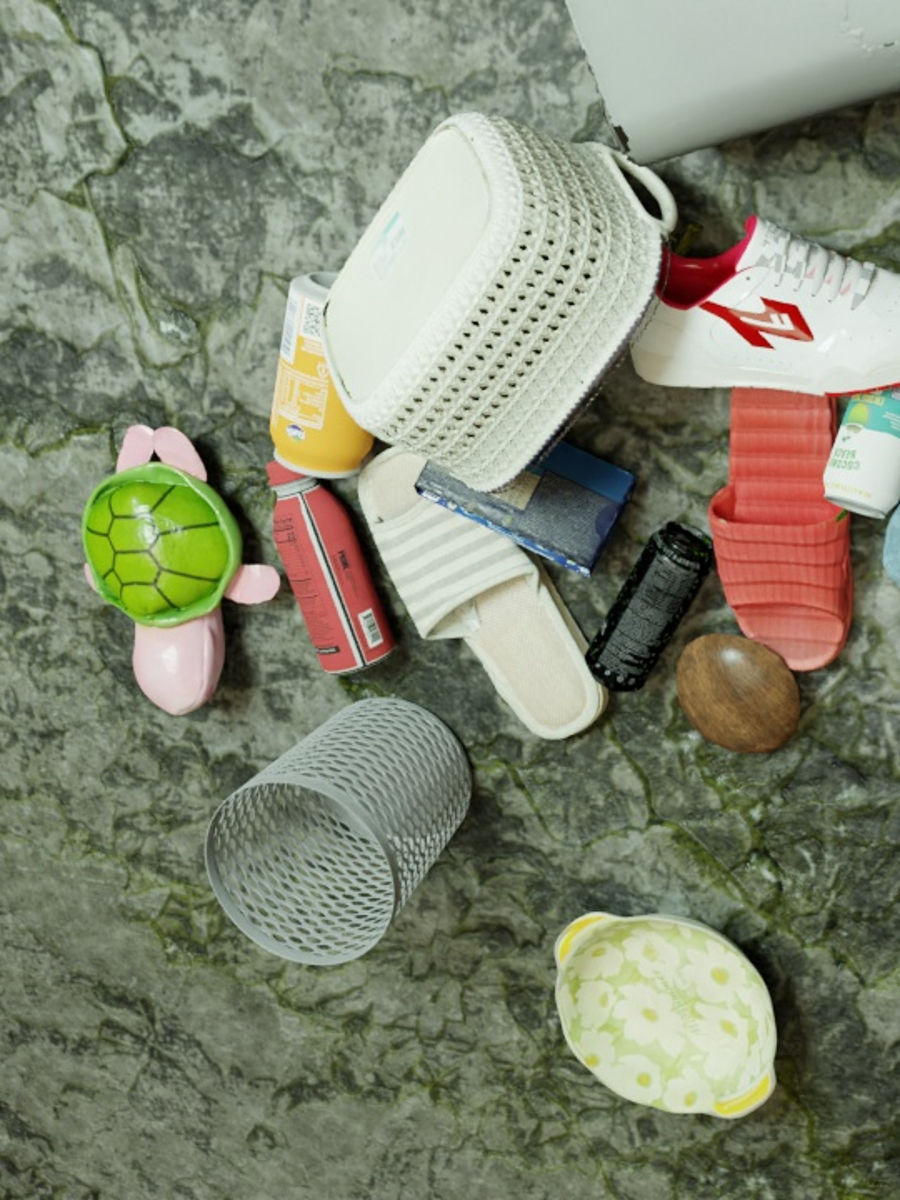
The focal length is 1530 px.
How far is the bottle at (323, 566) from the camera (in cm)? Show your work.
Opposite edges: (277, 461), (354, 671)
True span ≈ 18.0 cm
Span in pixels = √((354 − 277)² + (671 − 461)²) = 224 px
Distance = focal length × true span / span in pixels = 1530 × 18.0 / 224 = 122.9 cm
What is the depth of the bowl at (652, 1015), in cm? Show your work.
Opposite edges: (558, 1015), (774, 1015)
True span ≈ 18.2 cm
Span in pixels = 774 − 558 = 216 px
Distance = focal length × true span / span in pixels = 1530 × 18.2 / 216 = 128.9 cm
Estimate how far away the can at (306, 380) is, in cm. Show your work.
Opposite edges: (293, 278), (341, 478)
True span ≈ 15.6 cm
Span in pixels = √((341 − 293)² + (478 − 278)²) = 206 px
Distance = focal length × true span / span in pixels = 1530 × 15.6 / 206 = 115.9 cm
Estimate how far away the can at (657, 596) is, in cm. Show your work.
Opposite edges: (694, 530), (603, 686)
True span ≈ 13.8 cm
Span in pixels = √((694 − 603)² + (686 − 530)²) = 181 px
Distance = focal length × true span / span in pixels = 1530 × 13.8 / 181 = 116.7 cm
